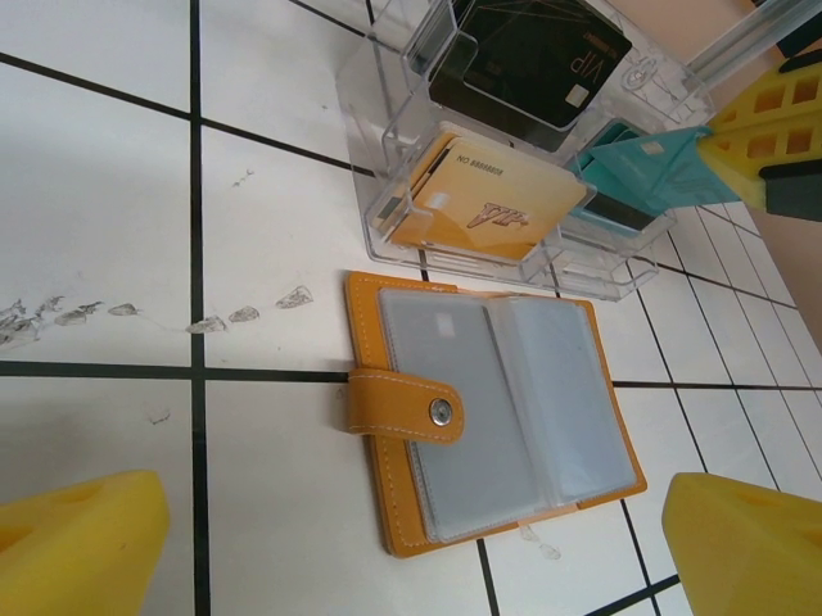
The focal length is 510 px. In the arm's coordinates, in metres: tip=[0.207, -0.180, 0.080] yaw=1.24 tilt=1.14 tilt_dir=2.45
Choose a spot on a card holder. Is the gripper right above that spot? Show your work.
Card holder: pixel (495, 411)
Spot straight below the gripper: (261, 538)
Gap right in the picture ~ 0.086 m
Gap up in the picture ~ 0.054 m
Picture right, in the arm's axes = (cos(yaw), sin(yaw)) = (cos(1.24), sin(1.24)) = (0.325, 0.946)
Picture up, in the arm's axes = (-sin(yaw), cos(yaw)) = (-0.946, 0.325)
Move = gap right * picture right + gap up * picture up = 0.086 * (0.325, 0.946) + 0.054 * (-0.946, 0.325) = (-0.023, 0.099) m
Target = tip + move = (0.207, -0.180) + (-0.023, 0.099) = (0.184, -0.081) m
Length of the move = sqrt((-0.023)**2 + 0.099**2) = 0.102 m
Lined up (within 0.02 m)? 0.102 >= 0.02, so no
